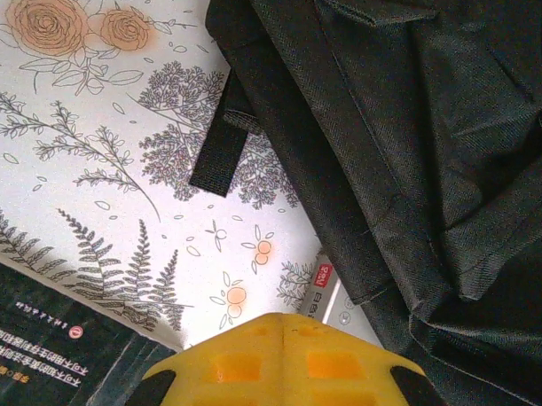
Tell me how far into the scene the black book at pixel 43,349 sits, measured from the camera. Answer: around 6.8 inches
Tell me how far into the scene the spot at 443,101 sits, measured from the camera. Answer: around 7.2 inches
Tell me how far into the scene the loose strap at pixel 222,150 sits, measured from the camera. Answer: around 9.1 inches
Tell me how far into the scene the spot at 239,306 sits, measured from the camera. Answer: around 9.0 inches
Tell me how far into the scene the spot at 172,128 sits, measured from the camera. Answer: around 8.7 inches
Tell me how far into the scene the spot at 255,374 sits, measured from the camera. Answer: around 2.7 inches
